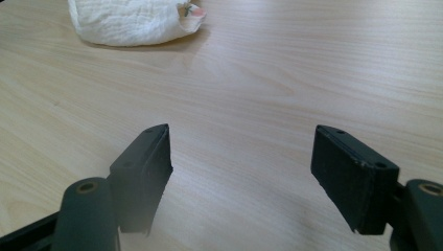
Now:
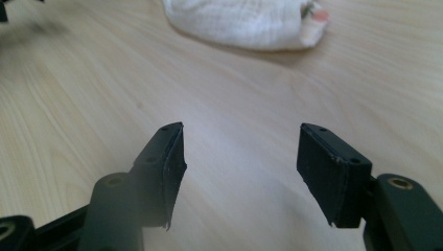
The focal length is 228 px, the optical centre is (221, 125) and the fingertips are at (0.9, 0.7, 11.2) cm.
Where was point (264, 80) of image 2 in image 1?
[162, 62]
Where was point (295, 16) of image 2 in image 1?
[173, 11]
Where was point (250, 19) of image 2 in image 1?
[145, 22]
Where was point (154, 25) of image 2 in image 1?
[67, 44]
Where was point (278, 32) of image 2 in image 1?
[165, 25]
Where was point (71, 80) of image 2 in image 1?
out of view
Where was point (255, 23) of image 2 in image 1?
[149, 24]
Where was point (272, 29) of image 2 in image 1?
[160, 25]
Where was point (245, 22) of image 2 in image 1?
[141, 25]
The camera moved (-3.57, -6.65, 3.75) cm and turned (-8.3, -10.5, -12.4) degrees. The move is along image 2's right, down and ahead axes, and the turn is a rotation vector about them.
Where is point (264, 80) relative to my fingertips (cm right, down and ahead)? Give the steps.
In image 1: (162, 62)
Lens distortion: small
Corrected for the turn = (162, 62) rotated by (8.3, 10.5, 12.4) degrees = (222, 20)
Disparity in y = 20 - 80 = -60 px
Pixels from centre = 20 - 125 = -105 px
Depth = (focal length * move down - pixels from centre * move ahead) / disparity = (228 * (-6.65) - (-105) * 3.75) / (-60) = (-1516.2 - (-393.75)) / (-60) = -1122.45 / (-60) = 18.7 cm
Right of the camera = (x - centre x) * depth / focal length = (264 - 221) * 18.7 / 228 = 3.5 cm
Down from the camera = (y - centre y) * depth / focal length = (80 - 125) * 18.7 / 228 = -3.7 cm
Offset = (right, down, depth) - fingertips = (3.5, -3.7, 18.7) - (0.9, 0.7, 11.2) = (2.6, -4.4, 7.5) cm
Between the fingers? no
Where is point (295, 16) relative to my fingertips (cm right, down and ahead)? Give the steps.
In image 1: (173, 11)
Lens distortion: small
Corrected for the turn = (173, 11) rotated by (8.3, 10.5, 12.4) degrees = (244, -36)
Disparity in y = -36 - 16 = -52 px
Pixels from centre = -36 - 125 = -161 px
Depth = (focal length * move down - pixels from centre * move ahead) / disparity = (228 * (-6.65) - (-161) * 3.75) / (-52) = (-1516.2 - (-603.75)) / (-52) = -912.45 / (-52) = 17.5 cm
Right of the camera = (x - centre x) * depth / focal length = (295 - 221) * 17.5 / 228 = 5.7 cm
Down from the camera = (y - centre y) * depth / focal length = (16 - 125) * 17.5 / 228 = -8.4 cm
Offset = (right, down, depth) - fingertips = (5.7, -8.4, 17.5) - (0.9, 0.7, 11.2) = (4.8, -9.1, 6.3) cm
Between the fingers? no
